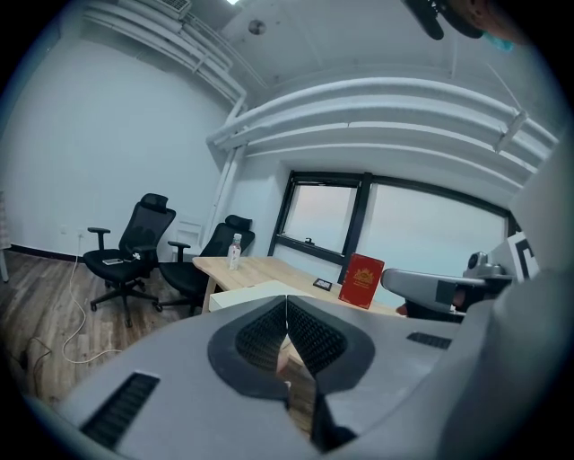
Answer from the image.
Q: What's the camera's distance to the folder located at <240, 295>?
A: The folder located at <240, 295> sits about 0.41 m away.
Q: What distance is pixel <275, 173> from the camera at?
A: Pixel <275, 173> sits about 1.49 m away.
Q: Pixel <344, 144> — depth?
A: Looks like 1.12 m.
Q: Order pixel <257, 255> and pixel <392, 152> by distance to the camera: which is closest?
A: That would be pixel <392, 152>.
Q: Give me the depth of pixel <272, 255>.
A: Approximately 1.71 m.
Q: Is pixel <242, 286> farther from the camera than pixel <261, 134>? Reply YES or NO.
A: NO
